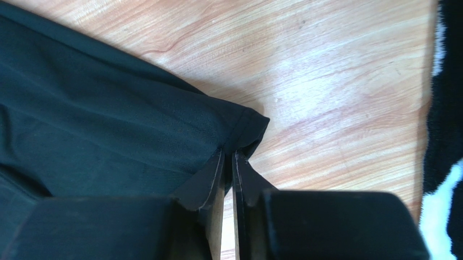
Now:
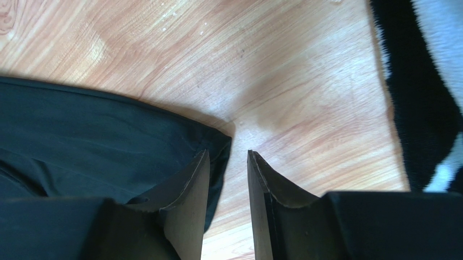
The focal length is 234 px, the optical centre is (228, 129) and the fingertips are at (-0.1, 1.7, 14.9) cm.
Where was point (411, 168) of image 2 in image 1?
[433, 164]
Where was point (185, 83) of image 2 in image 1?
[230, 44]
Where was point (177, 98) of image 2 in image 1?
[214, 59]
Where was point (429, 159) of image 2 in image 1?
[449, 158]
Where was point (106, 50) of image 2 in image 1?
out of view
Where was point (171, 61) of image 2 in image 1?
[221, 15]
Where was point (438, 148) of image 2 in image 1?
[459, 149]
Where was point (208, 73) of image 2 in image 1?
[259, 38]
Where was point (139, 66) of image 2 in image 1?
[180, 13]
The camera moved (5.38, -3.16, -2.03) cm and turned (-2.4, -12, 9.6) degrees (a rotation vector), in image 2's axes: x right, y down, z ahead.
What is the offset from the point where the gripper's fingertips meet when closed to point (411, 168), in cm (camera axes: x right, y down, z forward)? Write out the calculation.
Match in image 1: (433, 164)
Lens distortion: small
With the camera's turn undone = (433, 164) rotated by (2.4, 12, -9.6) degrees = (543, 114)
Parallax in x = 543 − 411 = 132 px
Pixels from centre = 543 − 228 = 315 px
Depth = (focal length × move right − pixels from centre × move ahead) ÷ parallax = (234 × 5.38 − 315 × (-2.03)) ÷ 132 = (1258.92 − (-639.45)) ÷ 132 = 1898.37 ÷ 132 = 14.4 cm
Right of the camera = (x − centre x) × depth ÷ focal length = (411 − 228) × 14.4 ÷ 234 = 11.3 cm
Down from the camera = (y − centre y) × depth ÷ focal length = (168 − 129) × 14.4 ÷ 234 = 2.4 cm
Offset = (right, down, depth) − fingertips = (11.3, 2.4, 14.4) − (-0.1, 1.7, 14.9) = (11.4, 0.7, -0.5) cm
Is that point where the fingertips would close? no
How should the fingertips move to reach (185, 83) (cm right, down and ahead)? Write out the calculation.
Match in image 1: (230, 44)
Lens distortion: small
With the camera's turn undone = (230, 44) rotated by (2.4, 12, -9.6) degrees = (264, 28)
Parallax in x = 264 − 185 = 79 px
Pixels from centre = 264 − 228 = 36 px
Depth = (focal length × move right − pixels from centre × move ahead) ÷ parallax = (234 × 5.38 − 36 × (-2.03)) ÷ 79 = (1258.92 − (-73.08)) ÷ 79 = 1332 ÷ 79 = 16.9 cm
Right of the camera = (x − centre x) × depth ÷ focal length = (185 − 228) × 16.9 ÷ 234 = -3.1 cm
Down from the camera = (y − centre y) × depth ÷ focal length = (83 − 129) × 16.9 ÷ 234 = -3.3 cm
Offset = (right, down, depth) − fingertips = (-3.1, -3.3, 16.9) − (-0.1, 1.7, 14.9) = (-3.0, -5.0, 2.0) cm
Is that point where the fingertips would close? no
